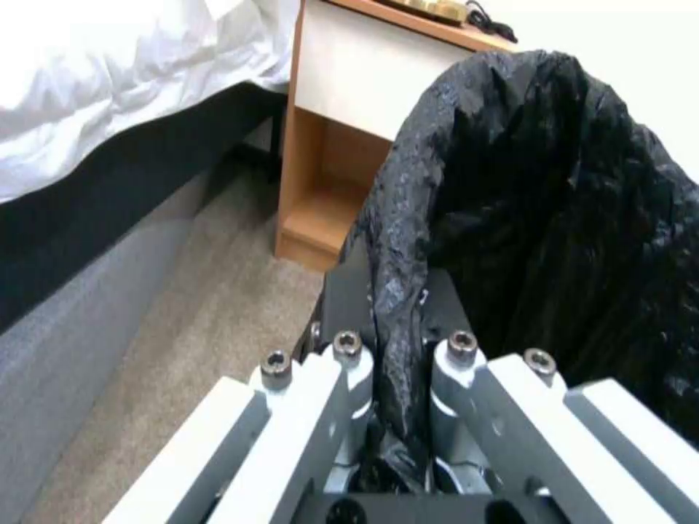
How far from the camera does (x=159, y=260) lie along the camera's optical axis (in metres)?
0.651

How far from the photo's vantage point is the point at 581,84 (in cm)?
16.7

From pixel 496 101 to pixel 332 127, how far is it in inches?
34.29

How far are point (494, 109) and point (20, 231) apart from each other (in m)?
0.403

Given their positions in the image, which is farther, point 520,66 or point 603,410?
point 520,66

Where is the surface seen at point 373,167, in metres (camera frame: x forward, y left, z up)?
(1.008, -0.063, 0.197)

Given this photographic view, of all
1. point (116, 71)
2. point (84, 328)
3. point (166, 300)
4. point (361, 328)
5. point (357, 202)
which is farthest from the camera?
point (357, 202)

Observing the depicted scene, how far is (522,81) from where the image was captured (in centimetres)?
15.9

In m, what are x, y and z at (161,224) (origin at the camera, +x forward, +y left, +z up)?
(0.625, 0.338, 0.047)

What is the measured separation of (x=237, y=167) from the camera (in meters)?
1.081

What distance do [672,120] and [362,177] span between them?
758 millimetres

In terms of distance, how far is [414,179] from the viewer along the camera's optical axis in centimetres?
12.2

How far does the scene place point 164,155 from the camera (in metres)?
0.502

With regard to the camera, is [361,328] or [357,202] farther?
[357,202]

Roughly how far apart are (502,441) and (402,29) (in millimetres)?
615

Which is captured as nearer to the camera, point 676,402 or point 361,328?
point 361,328

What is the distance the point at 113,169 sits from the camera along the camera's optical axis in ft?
1.346

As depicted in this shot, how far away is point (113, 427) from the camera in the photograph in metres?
0.493

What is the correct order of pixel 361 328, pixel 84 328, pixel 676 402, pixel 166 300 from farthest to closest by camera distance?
pixel 166 300
pixel 84 328
pixel 676 402
pixel 361 328

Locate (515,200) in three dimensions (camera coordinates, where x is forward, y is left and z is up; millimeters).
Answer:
(193, -90, 24)

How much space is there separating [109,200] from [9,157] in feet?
0.539

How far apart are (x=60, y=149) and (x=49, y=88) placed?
0.139 feet

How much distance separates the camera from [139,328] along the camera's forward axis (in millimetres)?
612
